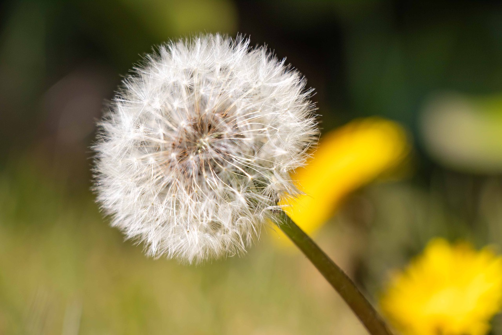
Please work out how wide the white dandelion puff is. (in cm)
Answer: Approximately 4.4 cm
What's the z-distance of the white dandelion puff from the camera (cm)?
Answer: Approximately 12.0 cm
